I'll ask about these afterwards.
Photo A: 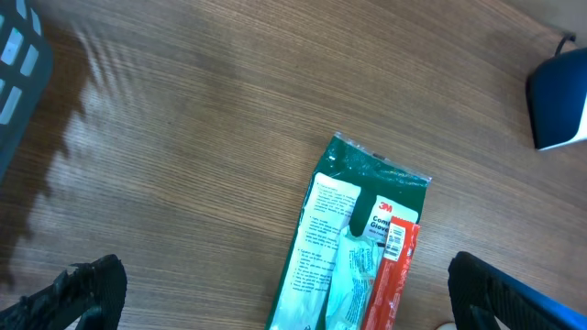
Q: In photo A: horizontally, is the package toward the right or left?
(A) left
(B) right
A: (B)
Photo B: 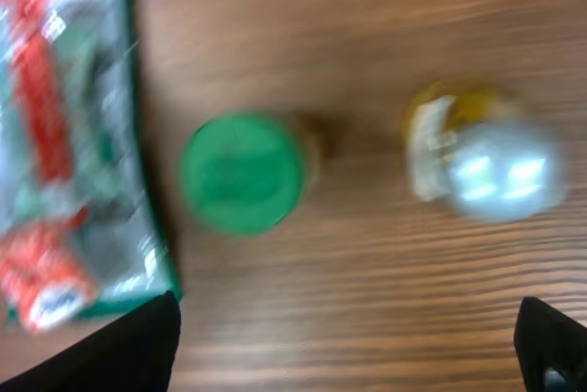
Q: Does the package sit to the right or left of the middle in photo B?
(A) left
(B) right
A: (A)
